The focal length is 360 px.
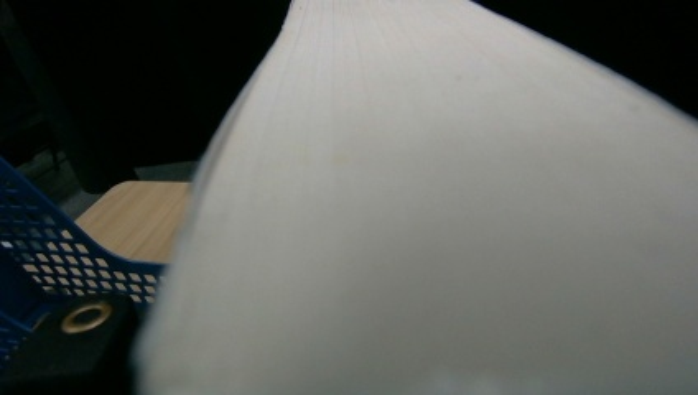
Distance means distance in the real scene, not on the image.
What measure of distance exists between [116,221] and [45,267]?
15.2cm

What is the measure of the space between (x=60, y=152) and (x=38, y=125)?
1.579 ft

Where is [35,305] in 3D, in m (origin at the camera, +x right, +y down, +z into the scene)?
(-0.355, 0.121, 0.401)

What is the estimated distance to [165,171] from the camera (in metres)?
1.529

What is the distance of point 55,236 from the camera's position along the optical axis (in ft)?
1.097

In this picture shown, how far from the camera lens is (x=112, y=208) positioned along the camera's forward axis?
55.7cm

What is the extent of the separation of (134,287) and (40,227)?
0.099 meters

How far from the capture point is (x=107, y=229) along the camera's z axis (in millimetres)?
516

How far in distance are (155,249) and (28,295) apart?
13.2cm

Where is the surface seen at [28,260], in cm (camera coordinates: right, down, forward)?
(-33.1, 6.5, 36.7)

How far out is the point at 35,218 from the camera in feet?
1.055

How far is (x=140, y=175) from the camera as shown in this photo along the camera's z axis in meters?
1.549

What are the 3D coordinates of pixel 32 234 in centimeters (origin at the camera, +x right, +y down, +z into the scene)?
(-30.3, 3.5, 33.8)

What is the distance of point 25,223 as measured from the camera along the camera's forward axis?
1.072 ft

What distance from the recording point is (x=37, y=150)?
1673mm

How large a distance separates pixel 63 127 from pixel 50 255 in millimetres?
1274

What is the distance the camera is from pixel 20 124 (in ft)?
4.916
